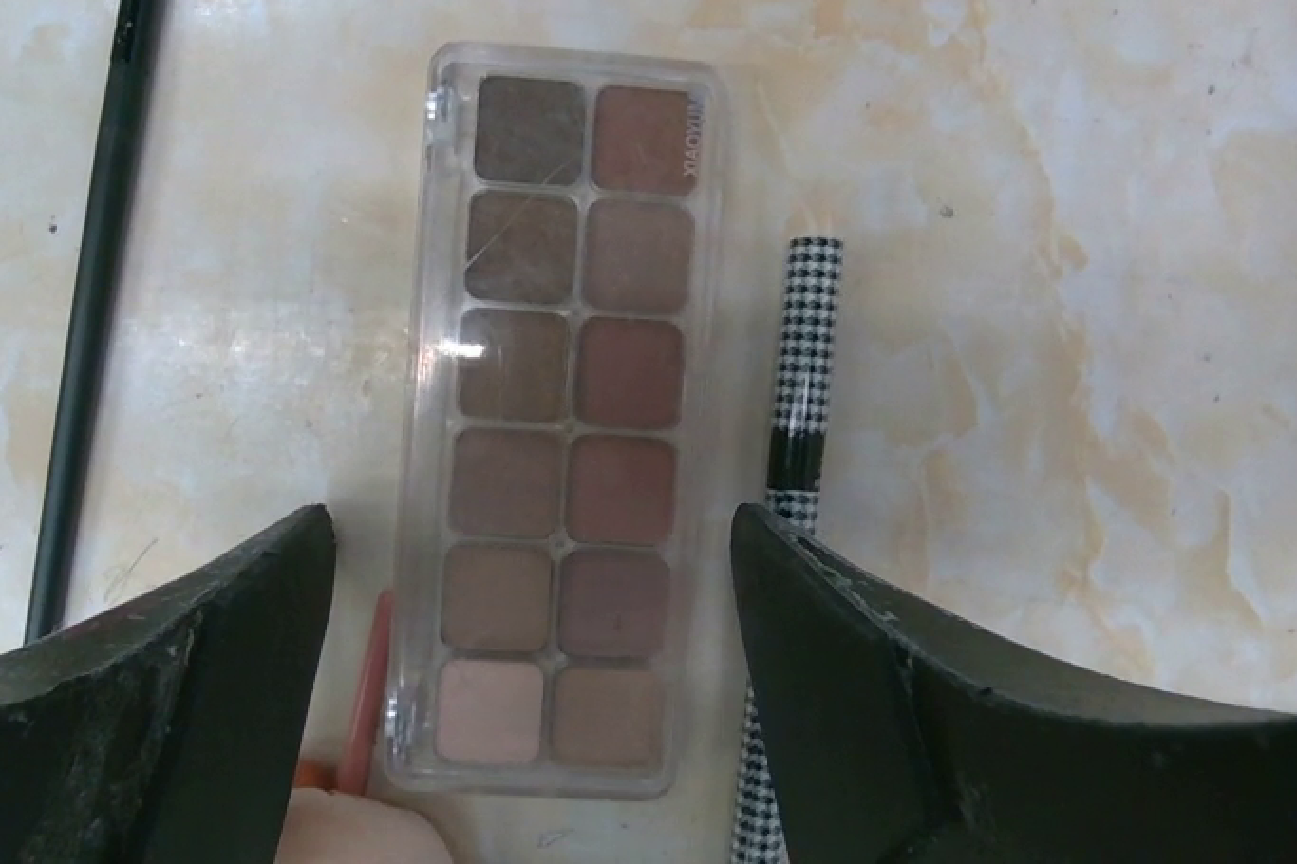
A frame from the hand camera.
Question: To crop this photo so the houndstooth pencil located at [813, 251] is cut out but the brown eyeshadow palette stays in, which side should be trimmed: left or right?
Answer: right

Question: If a waterline drawn on the image rose steadily from its bottom edge, which of the thin black pencil located at [131, 61] or the houndstooth pencil located at [813, 251] would it reach last?
Answer: the thin black pencil

Question: A box must be placed so both the thin black pencil located at [131, 61] and the brown eyeshadow palette are to its right in the image. Which one should it sit just beside, the thin black pencil located at [131, 61] or the brown eyeshadow palette?
Answer: the thin black pencil

Question: Going by the picture, should the thin black pencil located at [131, 61] be shifted left or right to make it less off-centre?
Answer: right

